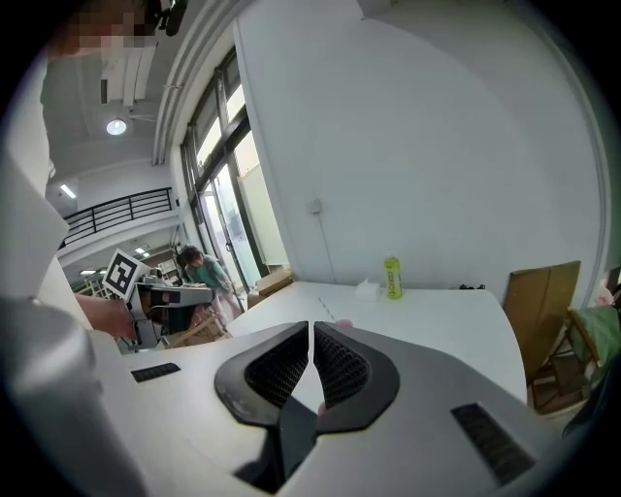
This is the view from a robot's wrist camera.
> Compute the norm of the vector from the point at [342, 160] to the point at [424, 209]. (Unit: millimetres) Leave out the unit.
470
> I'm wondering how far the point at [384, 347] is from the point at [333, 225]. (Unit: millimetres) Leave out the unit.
815
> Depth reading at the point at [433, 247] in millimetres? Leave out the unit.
572
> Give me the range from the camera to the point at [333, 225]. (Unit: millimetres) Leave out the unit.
852
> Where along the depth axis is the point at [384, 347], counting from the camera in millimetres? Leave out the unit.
65
